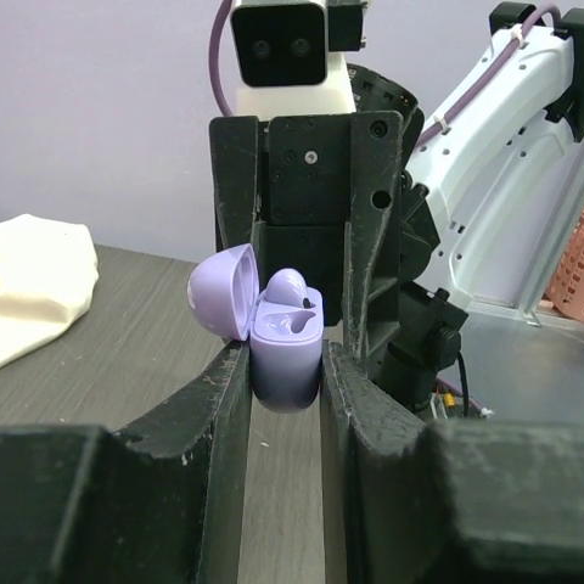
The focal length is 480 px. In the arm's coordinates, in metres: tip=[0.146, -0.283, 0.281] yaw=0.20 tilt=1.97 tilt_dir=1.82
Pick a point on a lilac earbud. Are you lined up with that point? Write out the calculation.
Lilac earbud: pixel (286, 288)
Going straight down, the gripper lands at: (281, 347)
Gap right in the image ~ -0.001 m
Gap up in the image ~ 0.005 m
Image right, in the arm's axes = (cos(yaw), sin(yaw)) = (cos(0.20), sin(0.20)) = (0.980, 0.199)
Image up, in the arm's axes = (-sin(yaw), cos(yaw)) = (-0.199, 0.980)
Move = gap right * image right + gap up * image up = -0.001 * (0.980, 0.199) + 0.005 * (-0.199, 0.980) = (-0.002, 0.005) m
Goal = tip + move = (0.146, -0.283) + (-0.002, 0.005) = (0.144, -0.278) m
Distance to move = sqrt((-0.002)**2 + 0.005**2) = 0.005 m
Lined up (within 0.02 m)? 0.005 < 0.02, so yes
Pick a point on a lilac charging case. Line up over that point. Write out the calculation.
Lilac charging case: pixel (284, 335)
Going straight down, the gripper lands at: (281, 347)
Gap right in the image ~ 0.000 m
Gap up in the image ~ -0.016 m, ignoring height (the point only appears above the landing spot because of the viewpoint)
Image right, in the arm's axes = (cos(yaw), sin(yaw)) = (cos(0.20), sin(0.20)) = (0.980, 0.199)
Image up, in the arm's axes = (-sin(yaw), cos(yaw)) = (-0.199, 0.980)
Move = gap right * image right + gap up * image up = 0.000 * (0.980, 0.199) + (-0.016) * (-0.199, 0.980) = (0.003, -0.016) m
Goal = tip + move = (0.146, -0.283) + (0.003, -0.016) = (0.149, -0.299) m
Distance to move = sqrt(0.003**2 + (-0.016)**2) = 0.016 m
Lined up to begin with (within 0.02 m)? 0.016 < 0.02, so yes
